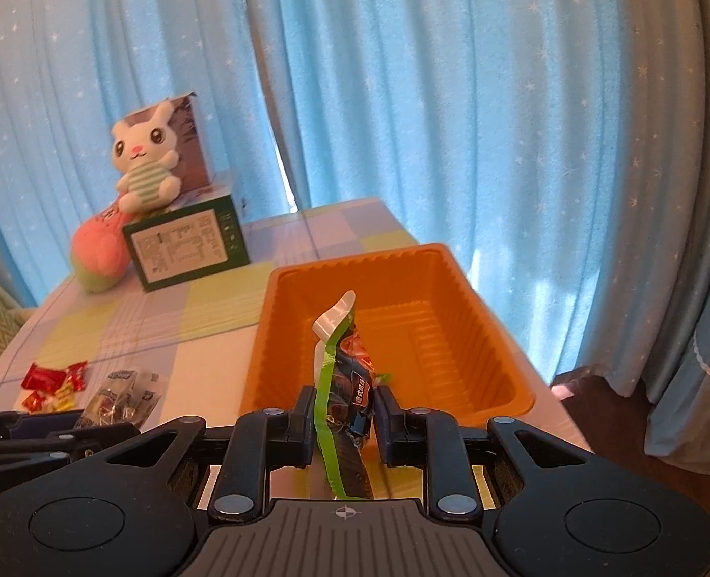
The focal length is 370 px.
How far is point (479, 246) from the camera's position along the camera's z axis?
966mm

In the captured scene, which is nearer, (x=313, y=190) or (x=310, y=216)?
(x=310, y=216)

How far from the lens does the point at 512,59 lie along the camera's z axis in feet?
2.309

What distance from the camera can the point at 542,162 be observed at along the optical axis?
798 millimetres

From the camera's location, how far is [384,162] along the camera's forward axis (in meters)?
0.853

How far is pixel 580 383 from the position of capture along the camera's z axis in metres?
1.205

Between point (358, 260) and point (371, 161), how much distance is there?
1.565ft

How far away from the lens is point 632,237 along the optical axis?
0.903 meters

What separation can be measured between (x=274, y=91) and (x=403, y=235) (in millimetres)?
423

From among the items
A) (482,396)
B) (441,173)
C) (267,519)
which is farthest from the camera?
(441,173)

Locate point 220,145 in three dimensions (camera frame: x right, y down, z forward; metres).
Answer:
(-0.309, -0.336, 0.811)

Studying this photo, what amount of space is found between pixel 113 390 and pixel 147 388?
0.020 meters

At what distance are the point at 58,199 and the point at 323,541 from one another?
4.338 feet

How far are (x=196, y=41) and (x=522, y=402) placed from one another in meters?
0.955

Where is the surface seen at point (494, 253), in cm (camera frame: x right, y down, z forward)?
(37.3, -9.4, 97.5)

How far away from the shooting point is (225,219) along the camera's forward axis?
1.945ft

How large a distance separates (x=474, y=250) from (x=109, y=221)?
86.7 cm

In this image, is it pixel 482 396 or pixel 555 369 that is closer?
pixel 482 396

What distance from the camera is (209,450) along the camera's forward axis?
0.082m

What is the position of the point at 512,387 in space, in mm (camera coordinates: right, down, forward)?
(116, 72, 257)

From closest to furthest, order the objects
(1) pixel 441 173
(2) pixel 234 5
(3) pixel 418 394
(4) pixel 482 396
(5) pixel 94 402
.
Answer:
(5) pixel 94 402 < (4) pixel 482 396 < (3) pixel 418 394 < (2) pixel 234 5 < (1) pixel 441 173

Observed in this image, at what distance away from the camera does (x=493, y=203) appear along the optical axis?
898 millimetres

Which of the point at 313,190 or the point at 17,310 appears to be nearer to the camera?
the point at 313,190
